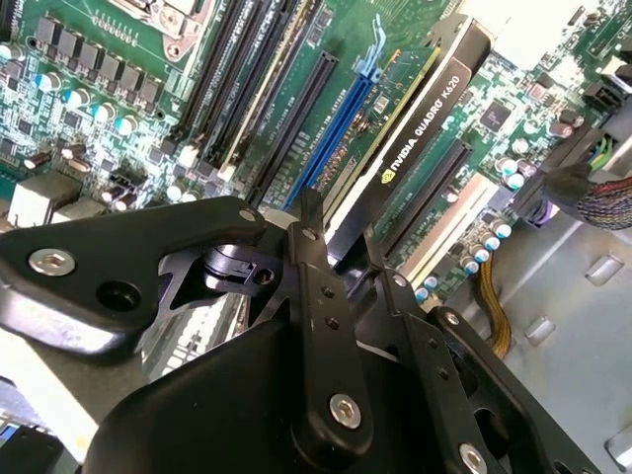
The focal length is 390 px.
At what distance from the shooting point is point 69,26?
0.184 meters

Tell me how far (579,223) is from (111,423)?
0.696 feet

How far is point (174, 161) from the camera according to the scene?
21.1 cm

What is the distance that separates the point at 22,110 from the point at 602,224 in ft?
0.895

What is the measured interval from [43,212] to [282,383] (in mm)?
185

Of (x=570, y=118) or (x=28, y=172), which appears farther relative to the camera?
(x=28, y=172)

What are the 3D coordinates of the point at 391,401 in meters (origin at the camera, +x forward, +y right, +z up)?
(0.079, 0.015, -0.033)

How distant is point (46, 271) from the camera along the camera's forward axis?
6.2 centimetres

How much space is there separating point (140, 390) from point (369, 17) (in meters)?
0.181

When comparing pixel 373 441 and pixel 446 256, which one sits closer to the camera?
pixel 373 441

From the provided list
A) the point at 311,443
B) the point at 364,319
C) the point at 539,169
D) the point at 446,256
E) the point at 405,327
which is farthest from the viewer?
the point at 446,256

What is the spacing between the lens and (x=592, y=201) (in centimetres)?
14.1

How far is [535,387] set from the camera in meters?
0.170

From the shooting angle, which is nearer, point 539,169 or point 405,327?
point 405,327

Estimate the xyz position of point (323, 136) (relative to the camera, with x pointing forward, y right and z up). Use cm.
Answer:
(20.1, 0.4, 5.1)

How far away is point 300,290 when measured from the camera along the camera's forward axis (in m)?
0.088

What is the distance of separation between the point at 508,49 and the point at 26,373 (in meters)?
0.211

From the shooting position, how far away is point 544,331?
180mm

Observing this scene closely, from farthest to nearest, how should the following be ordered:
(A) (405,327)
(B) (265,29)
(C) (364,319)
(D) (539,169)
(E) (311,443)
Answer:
(D) (539,169) > (B) (265,29) > (C) (364,319) > (A) (405,327) > (E) (311,443)

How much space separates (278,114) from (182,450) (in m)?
0.172

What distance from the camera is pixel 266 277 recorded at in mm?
112

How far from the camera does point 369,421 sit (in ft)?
0.212

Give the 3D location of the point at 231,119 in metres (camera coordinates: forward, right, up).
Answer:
(0.199, -0.042, 0.059)
